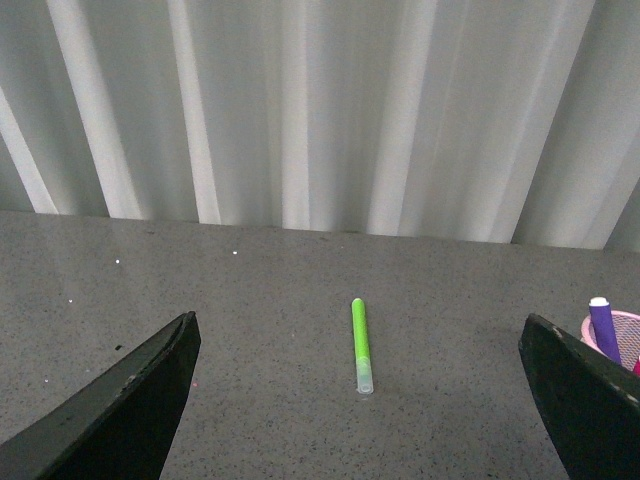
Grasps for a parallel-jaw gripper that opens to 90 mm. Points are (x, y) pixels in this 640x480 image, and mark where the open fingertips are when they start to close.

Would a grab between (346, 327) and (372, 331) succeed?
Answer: Yes

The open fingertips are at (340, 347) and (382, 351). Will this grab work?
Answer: Yes

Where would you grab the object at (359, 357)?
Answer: [[344, 339], [376, 340]]

